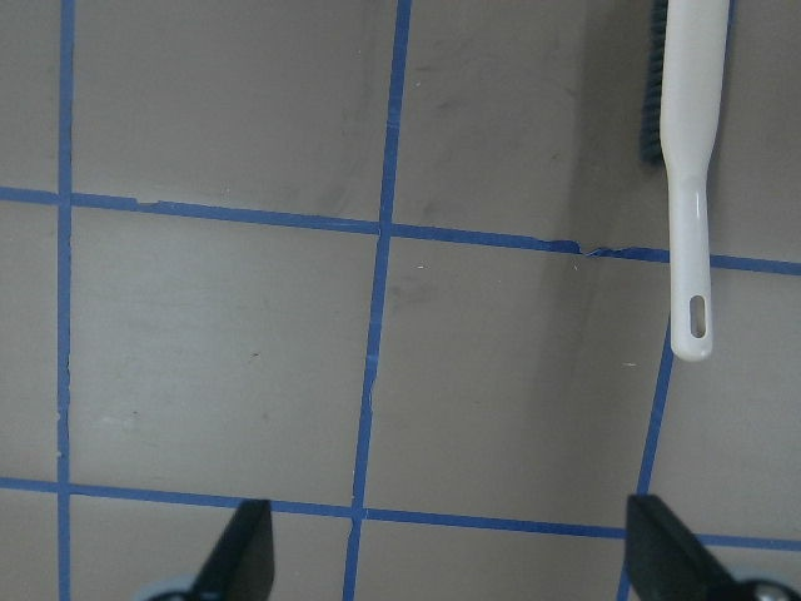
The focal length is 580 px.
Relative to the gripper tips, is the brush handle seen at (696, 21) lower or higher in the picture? higher
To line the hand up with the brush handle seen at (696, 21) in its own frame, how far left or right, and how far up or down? right: 0.176 metres; up: 0.217 metres
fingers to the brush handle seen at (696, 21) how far 0.363 metres
